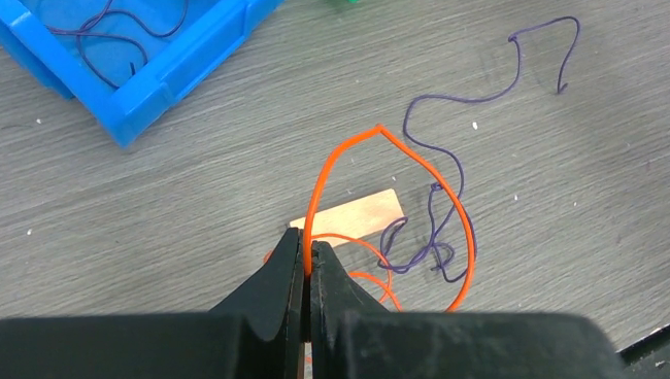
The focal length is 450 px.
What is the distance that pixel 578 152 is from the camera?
358 millimetres

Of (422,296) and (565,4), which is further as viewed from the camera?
(565,4)

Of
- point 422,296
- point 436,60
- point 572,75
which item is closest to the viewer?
point 422,296

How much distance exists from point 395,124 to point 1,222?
0.267 metres

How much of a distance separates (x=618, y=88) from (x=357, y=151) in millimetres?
239

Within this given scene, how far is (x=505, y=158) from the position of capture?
34.3 centimetres

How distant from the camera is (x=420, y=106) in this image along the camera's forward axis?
0.339m

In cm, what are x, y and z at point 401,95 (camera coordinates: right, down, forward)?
(5.0, -7.1, 33.8)

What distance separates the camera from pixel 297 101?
0.320 m

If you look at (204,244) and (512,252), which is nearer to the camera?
(204,244)

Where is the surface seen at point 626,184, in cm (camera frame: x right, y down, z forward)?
(23.0, -0.4, 35.9)

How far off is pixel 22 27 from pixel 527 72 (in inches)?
13.54

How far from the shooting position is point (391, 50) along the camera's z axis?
0.346 meters

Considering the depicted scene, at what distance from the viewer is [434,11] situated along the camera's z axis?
0.364 metres

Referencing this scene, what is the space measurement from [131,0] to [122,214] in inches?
6.06

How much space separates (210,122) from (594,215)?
0.966 feet

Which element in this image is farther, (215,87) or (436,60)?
(436,60)

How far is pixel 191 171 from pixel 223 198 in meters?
0.028

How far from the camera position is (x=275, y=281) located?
0.100 m

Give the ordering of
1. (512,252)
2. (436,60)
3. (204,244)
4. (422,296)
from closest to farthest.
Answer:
(204,244)
(422,296)
(512,252)
(436,60)

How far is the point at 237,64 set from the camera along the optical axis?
1.043 feet

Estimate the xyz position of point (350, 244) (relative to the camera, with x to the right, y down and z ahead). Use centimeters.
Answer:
(1.0, 3.7, 30.2)

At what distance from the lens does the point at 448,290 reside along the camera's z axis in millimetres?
308
